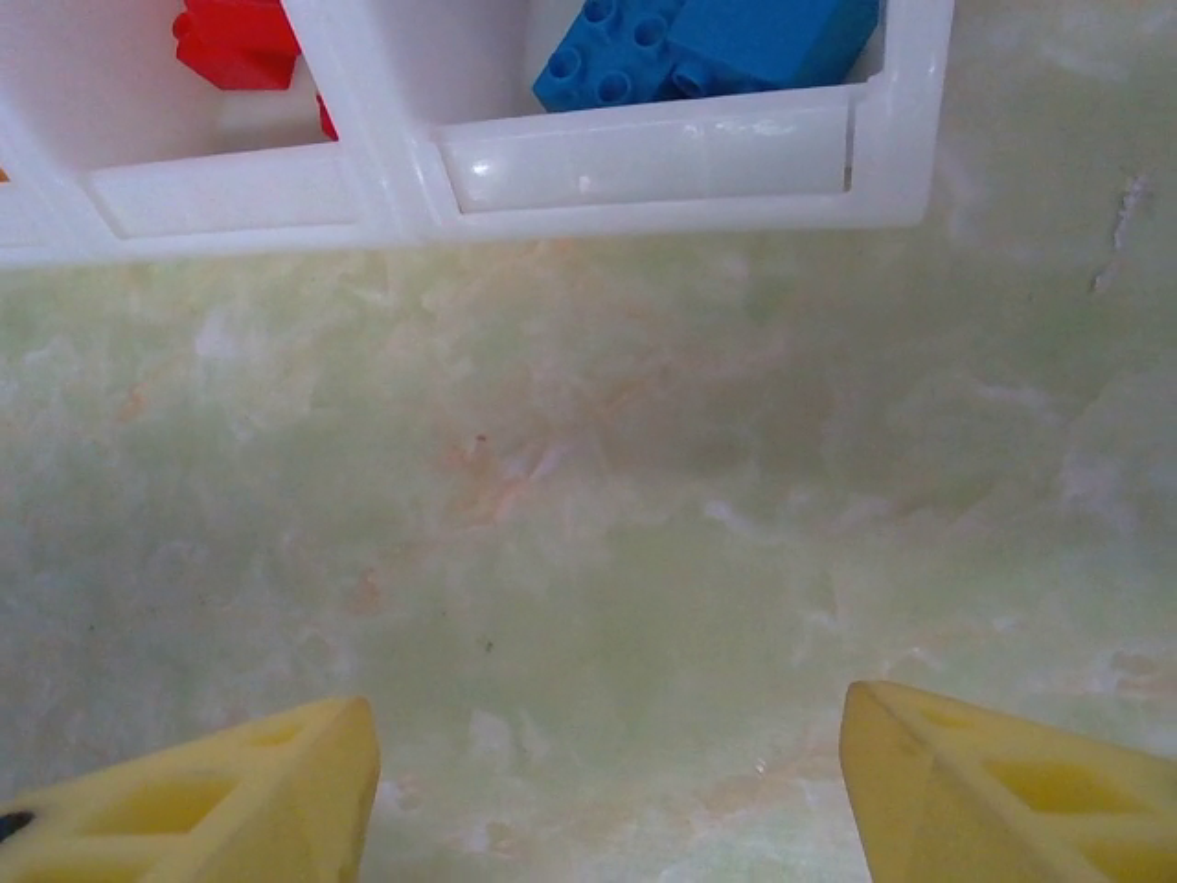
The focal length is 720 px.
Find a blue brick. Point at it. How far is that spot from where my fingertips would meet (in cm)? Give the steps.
Where the fingertips would meet: at (607, 723), depth ≈ 9.3 cm
Blue brick: at (615, 59), depth ≈ 17.9 cm
Forward = object depth − fingertip depth = 17.9 − 9.3 = 8.6 cm
Right of the fingertips ≈ 0.4 cm
Down from the fingertips ≈ -13.3 cm
Distance = √(forward² + right² + down²) = √(8.6² + 0.4² + (-13.3)²) = 15.8 cm
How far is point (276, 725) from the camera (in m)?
0.082
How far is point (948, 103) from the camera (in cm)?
17.3
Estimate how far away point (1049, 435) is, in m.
0.158
